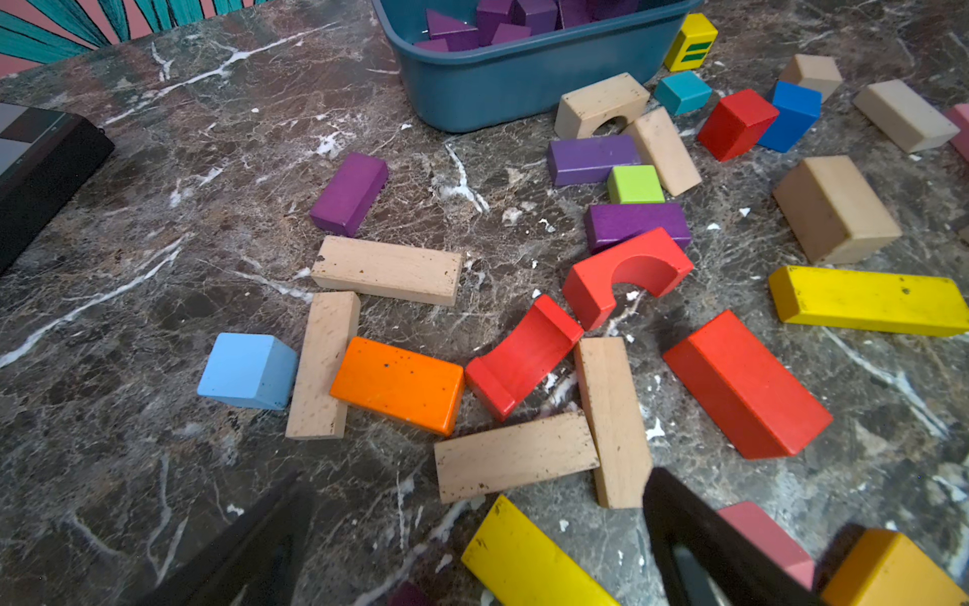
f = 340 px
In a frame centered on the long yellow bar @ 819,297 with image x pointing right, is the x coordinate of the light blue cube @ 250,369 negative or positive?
Negative.
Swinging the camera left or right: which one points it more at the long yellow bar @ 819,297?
Right.
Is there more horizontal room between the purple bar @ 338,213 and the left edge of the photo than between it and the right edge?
No.
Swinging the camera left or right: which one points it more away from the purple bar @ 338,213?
Right.
